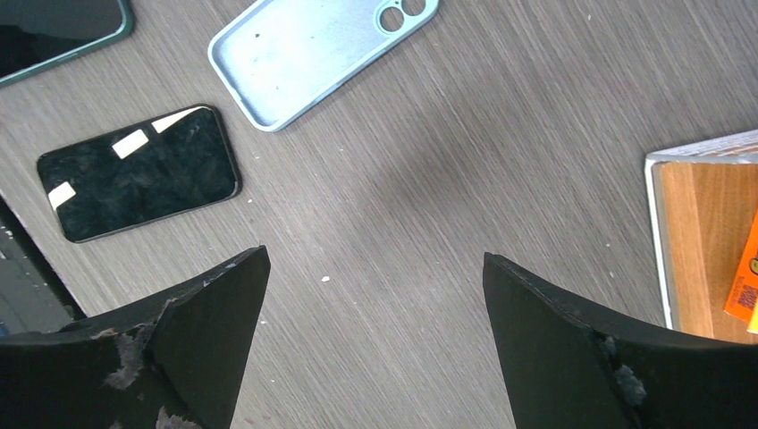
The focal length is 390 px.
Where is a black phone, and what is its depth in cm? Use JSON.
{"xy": [154, 170], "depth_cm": 28.1}
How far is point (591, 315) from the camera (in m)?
0.09
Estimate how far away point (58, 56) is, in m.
0.28
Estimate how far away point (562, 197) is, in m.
0.27
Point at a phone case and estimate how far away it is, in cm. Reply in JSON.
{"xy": [296, 45], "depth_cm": 26.5}
